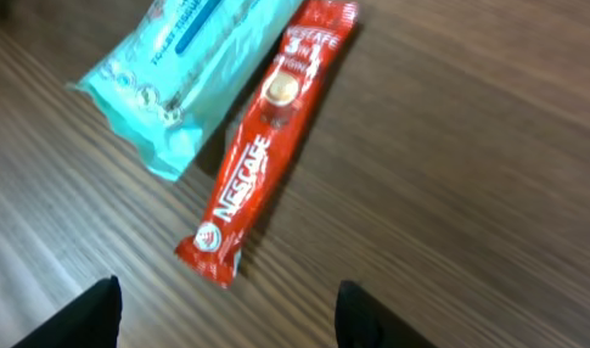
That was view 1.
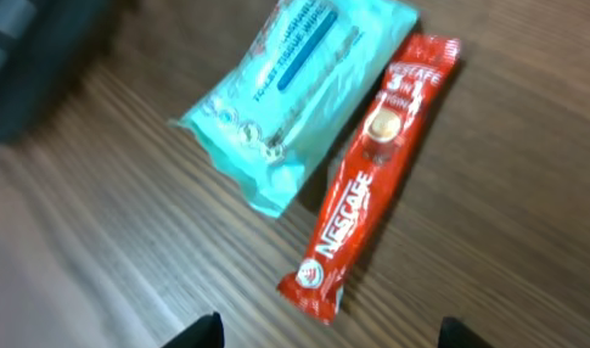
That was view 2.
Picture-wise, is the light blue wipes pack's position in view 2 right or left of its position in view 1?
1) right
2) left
1

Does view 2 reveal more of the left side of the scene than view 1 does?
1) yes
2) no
1

